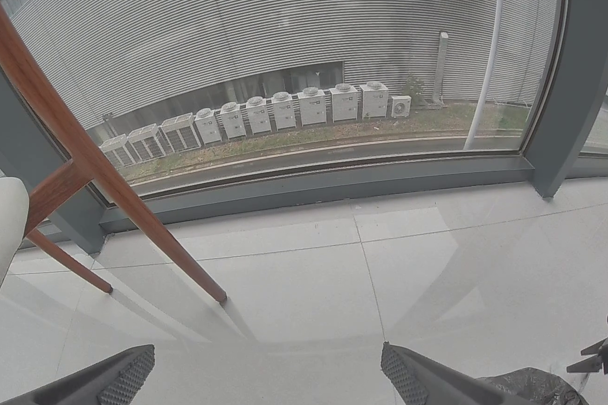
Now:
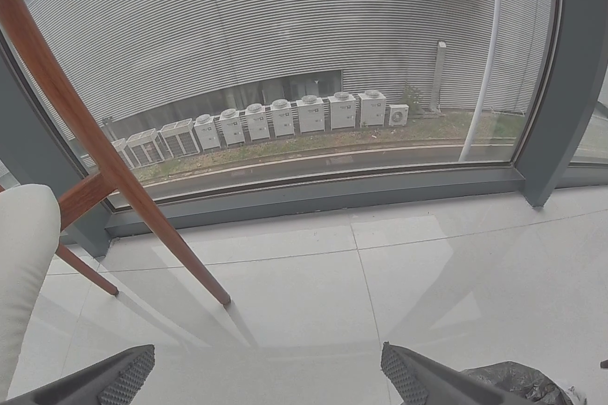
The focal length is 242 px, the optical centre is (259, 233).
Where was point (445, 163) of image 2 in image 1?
[451, 151]
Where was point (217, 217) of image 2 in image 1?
[216, 211]
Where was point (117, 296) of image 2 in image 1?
[111, 293]
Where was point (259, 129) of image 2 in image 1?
[261, 122]
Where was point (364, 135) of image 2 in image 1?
[366, 127]
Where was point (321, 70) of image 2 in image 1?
[322, 62]
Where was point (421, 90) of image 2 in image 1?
[424, 81]
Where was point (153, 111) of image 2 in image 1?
[152, 106]
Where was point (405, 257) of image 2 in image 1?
[409, 251]
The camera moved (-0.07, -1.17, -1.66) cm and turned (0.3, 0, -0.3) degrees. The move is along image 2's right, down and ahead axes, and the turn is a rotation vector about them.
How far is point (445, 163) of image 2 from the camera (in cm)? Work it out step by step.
Same point in image 1: (451, 151)
Lens distortion: too large to triangulate
Depth by eye ≈ 59.7 cm
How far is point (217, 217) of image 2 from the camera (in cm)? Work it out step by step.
Same point in image 1: (216, 211)
Lens distortion: small
Corrected for the turn = (216, 211) rotated by (-0.3, 0, 0.3) degrees = (216, 212)
Parallax in y = 212 - 217 = -5 px, too small to triangulate
Depth by eye ≈ 68.5 cm
